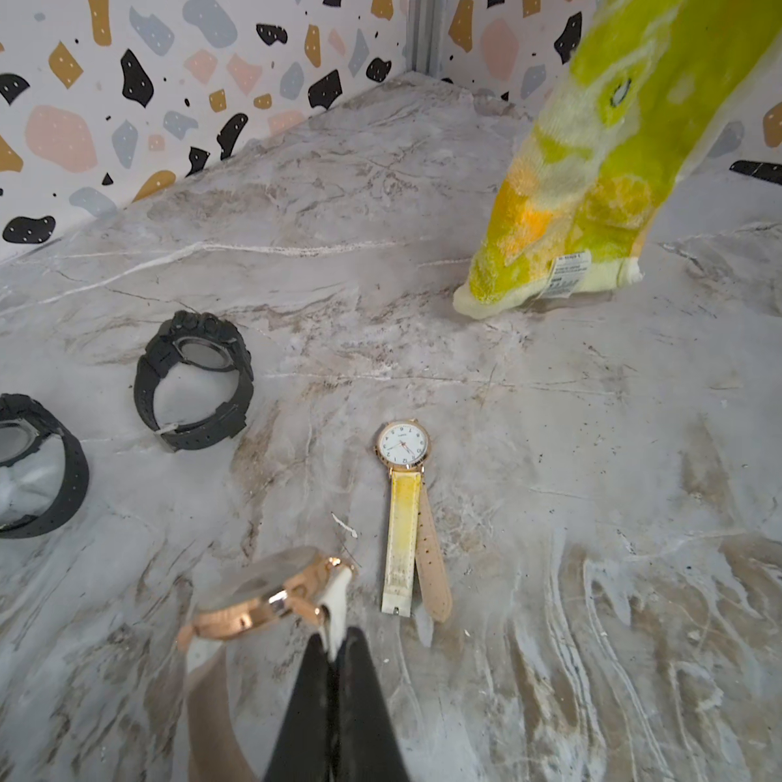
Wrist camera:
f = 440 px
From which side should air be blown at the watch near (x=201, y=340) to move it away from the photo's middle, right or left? right
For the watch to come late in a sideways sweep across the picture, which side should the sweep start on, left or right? right
